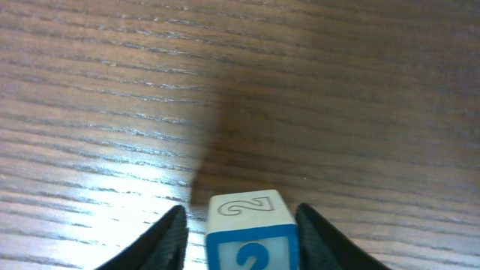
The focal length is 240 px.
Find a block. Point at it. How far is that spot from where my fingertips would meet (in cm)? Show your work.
Where the fingertips would meet: at (237, 223), depth ≈ 9.5 cm
Block: at (252, 239), depth ≈ 7.4 cm
Ahead = object depth - fingertip depth = 7.4 - 9.5 = -2.1 cm
Right of the fingertips ≈ 0.5 cm
Down from the fingertips ≈ -0.3 cm
Straight-line distance = √(ahead² + right² + down²) = √((-2.1)² + 0.5² + (-0.3)²) = 2.2 cm
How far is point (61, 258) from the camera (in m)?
0.106
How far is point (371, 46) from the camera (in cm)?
10.1
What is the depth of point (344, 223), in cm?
11.1
